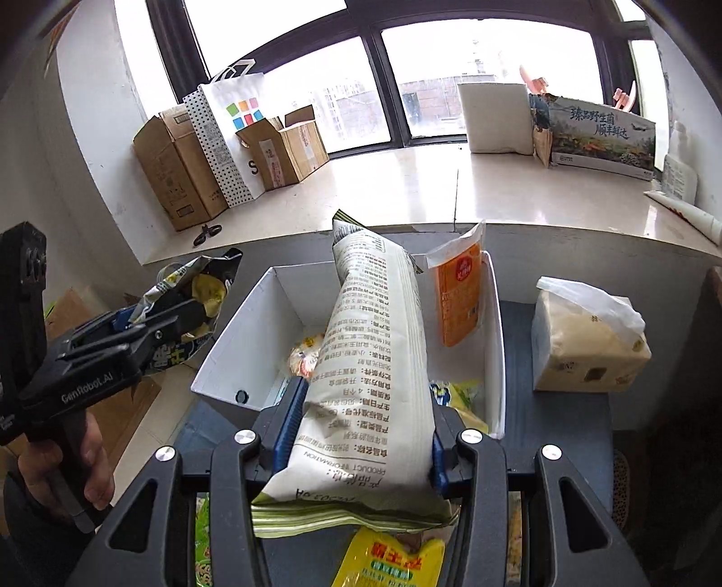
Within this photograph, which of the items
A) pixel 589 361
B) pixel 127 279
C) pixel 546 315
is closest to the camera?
pixel 589 361

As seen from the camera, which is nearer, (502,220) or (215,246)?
(502,220)

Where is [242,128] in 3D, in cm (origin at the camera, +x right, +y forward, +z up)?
(-31.0, 59.2, 50.2)

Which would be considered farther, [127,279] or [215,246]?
[127,279]

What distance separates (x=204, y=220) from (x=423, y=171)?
647 millimetres

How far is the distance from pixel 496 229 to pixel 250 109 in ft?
2.642

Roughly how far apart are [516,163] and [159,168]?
3.196 feet

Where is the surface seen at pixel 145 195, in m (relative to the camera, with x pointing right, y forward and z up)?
(-0.709, 0.674, 0.394)

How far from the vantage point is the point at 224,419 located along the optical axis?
0.355 m

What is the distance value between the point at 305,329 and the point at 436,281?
0.826 feet

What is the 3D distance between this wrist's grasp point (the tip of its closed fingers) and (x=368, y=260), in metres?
0.065

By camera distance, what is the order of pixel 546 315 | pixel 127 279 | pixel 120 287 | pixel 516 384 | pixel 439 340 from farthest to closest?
pixel 120 287
pixel 127 279
pixel 439 340
pixel 516 384
pixel 546 315

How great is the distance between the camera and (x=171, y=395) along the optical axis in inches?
30.78

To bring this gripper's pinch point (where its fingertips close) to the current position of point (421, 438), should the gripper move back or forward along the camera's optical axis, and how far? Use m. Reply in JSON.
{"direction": "back", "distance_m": 0.050}

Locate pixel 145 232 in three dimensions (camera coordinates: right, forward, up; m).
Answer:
(-0.704, 0.707, 0.268)

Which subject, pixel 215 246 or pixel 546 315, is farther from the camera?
pixel 215 246

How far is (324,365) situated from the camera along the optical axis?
0.096 m

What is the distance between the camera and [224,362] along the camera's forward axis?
0.297 m

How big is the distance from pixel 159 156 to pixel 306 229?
64.2 cm

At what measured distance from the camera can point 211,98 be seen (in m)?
0.508

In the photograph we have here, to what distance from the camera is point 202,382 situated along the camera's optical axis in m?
0.262

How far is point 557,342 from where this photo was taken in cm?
21.6

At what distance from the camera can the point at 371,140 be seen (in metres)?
0.792

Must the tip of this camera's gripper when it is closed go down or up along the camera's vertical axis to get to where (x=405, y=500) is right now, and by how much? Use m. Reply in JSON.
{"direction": "down", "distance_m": 0.024}

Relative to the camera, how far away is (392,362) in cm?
9.6

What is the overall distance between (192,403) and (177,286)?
2.614ft

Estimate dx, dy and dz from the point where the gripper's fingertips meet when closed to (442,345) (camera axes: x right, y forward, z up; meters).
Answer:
(0.112, 0.217, -0.006)
